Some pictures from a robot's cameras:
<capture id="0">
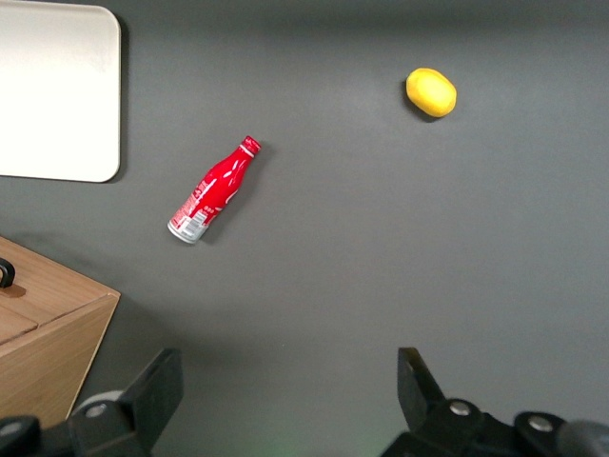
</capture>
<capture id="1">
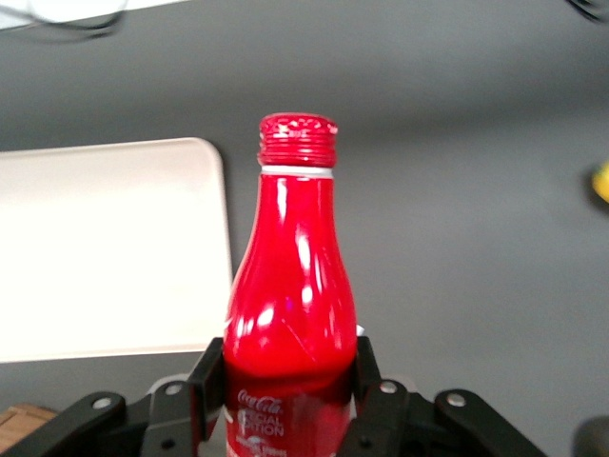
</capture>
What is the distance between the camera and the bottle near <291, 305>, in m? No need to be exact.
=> About 0.12m
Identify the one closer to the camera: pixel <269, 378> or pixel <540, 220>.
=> Pixel <269, 378>
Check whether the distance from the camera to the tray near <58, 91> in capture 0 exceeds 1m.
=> No
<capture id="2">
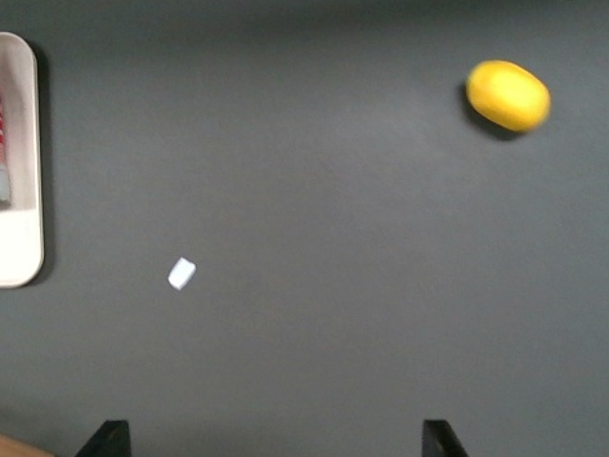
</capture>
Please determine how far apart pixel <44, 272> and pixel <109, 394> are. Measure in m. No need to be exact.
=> About 0.15m
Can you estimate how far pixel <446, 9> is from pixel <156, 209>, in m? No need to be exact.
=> About 0.37m
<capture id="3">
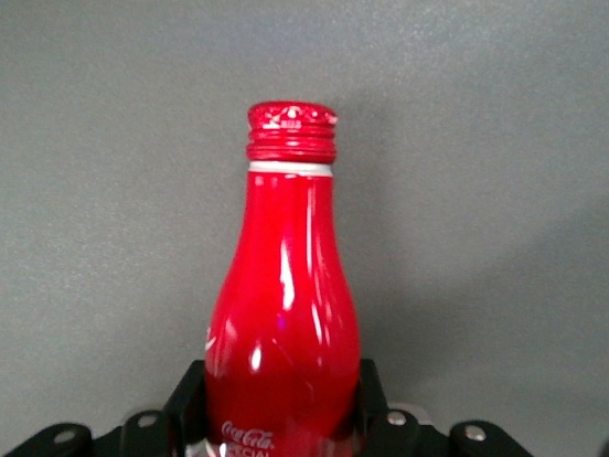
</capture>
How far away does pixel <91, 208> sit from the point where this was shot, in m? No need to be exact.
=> About 0.16m
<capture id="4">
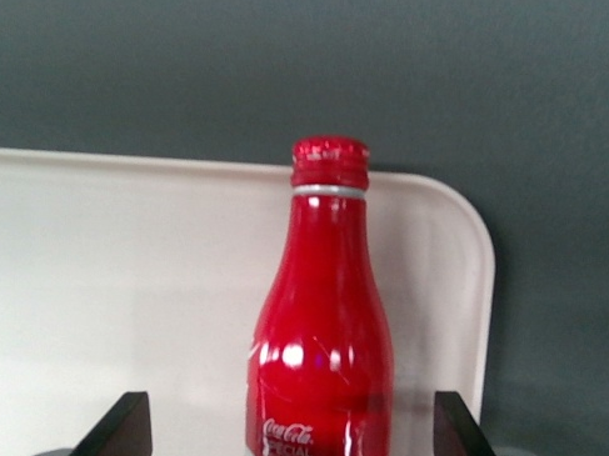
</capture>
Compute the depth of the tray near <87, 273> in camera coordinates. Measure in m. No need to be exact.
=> About 0.23m
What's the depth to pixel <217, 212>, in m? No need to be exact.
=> About 0.22m
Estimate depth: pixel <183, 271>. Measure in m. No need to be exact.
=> About 0.22m
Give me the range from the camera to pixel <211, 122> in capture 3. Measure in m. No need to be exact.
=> About 0.15m
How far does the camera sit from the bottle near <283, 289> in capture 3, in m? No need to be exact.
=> About 0.12m
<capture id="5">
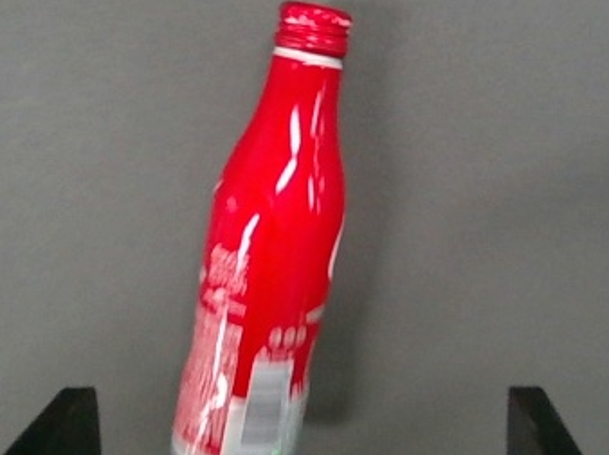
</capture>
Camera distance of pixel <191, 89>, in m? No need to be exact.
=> About 0.28m
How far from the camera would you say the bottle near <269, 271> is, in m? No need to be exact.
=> About 0.24m
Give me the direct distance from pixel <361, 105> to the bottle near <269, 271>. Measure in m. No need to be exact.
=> About 0.08m
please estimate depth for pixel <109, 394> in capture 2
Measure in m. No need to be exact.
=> About 0.51m
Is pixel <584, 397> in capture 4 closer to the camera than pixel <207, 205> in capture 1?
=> Yes
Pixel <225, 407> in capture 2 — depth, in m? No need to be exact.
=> About 0.50m
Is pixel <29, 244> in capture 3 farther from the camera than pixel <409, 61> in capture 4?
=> No
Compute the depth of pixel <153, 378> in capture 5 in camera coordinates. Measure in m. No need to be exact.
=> About 0.31m
